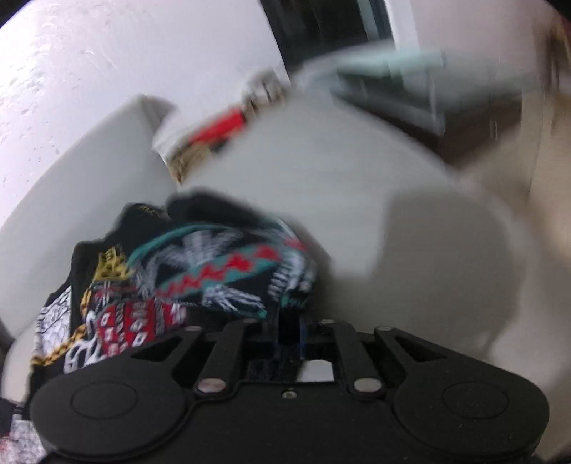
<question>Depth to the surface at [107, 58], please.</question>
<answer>about 0.379 meters</answer>
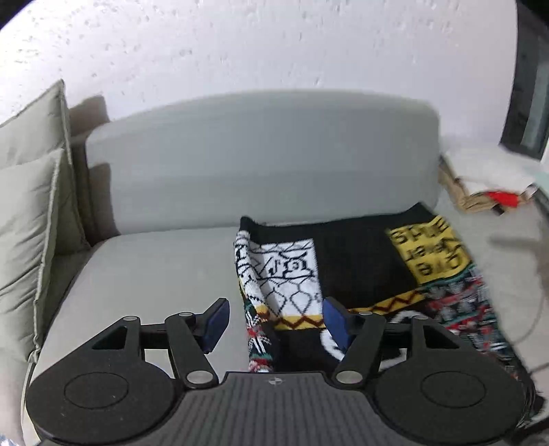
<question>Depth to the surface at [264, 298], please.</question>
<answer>about 0.363 meters</answer>
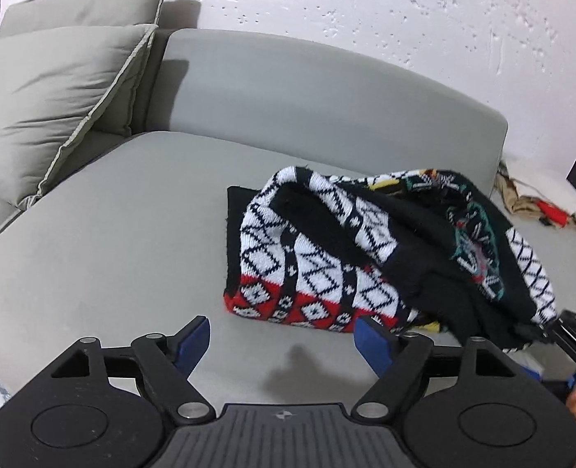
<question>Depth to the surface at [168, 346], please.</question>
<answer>about 0.099 meters</answer>
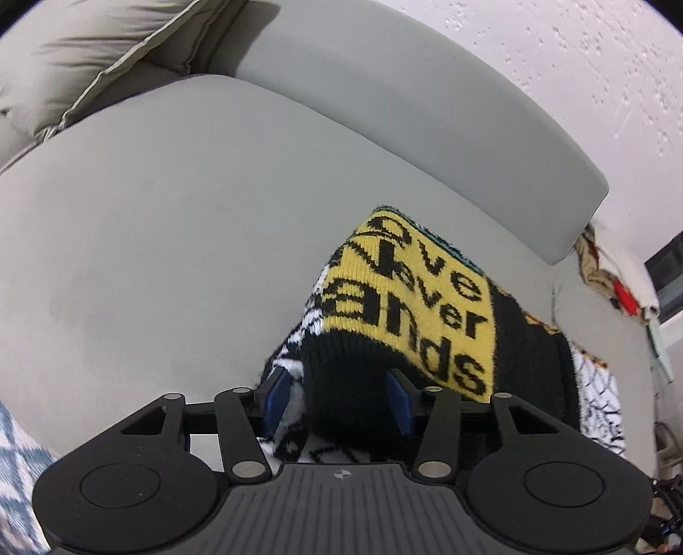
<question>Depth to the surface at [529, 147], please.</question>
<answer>about 0.470 meters</answer>
